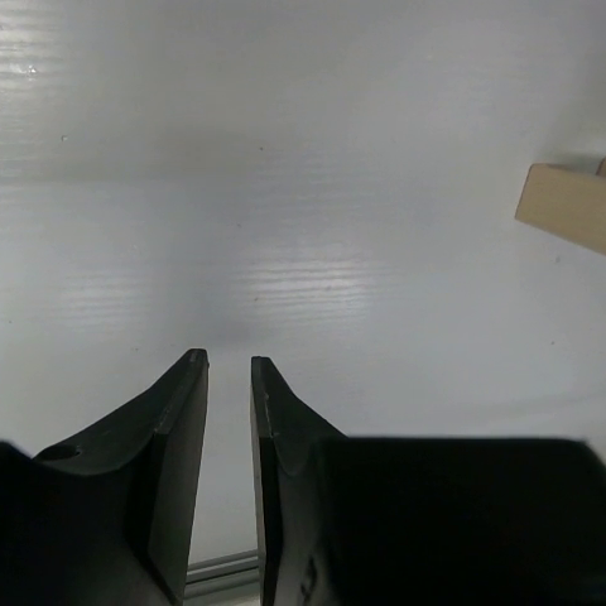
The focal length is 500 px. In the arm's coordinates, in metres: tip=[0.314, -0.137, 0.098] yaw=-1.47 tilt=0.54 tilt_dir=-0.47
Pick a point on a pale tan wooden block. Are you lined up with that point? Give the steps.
Pale tan wooden block: pixel (581, 208)
Going straight down, the gripper lands at: (176, 267)
Gap right in the picture ≈ 0.183 m
Gap up in the picture ≈ 0.024 m
Picture right, in the arm's axes = (cos(yaw), sin(yaw)) = (cos(-1.47), sin(-1.47)) = (0.101, -0.995)
Picture up, in the arm's axes = (-sin(yaw), cos(yaw)) = (0.995, 0.101)
Move = gap right · picture right + gap up · picture up = 0.183 · (0.101, -0.995) + 0.024 · (0.995, 0.101) = (0.042, -0.180) m
Goal = tip + move = (0.314, -0.137) + (0.042, -0.180) = (0.356, -0.317) m
Length of the move = √(0.042² + (-0.180)²) = 0.185 m
Lined up (within 0.02 m)? 0.185 ≥ 0.02, so no
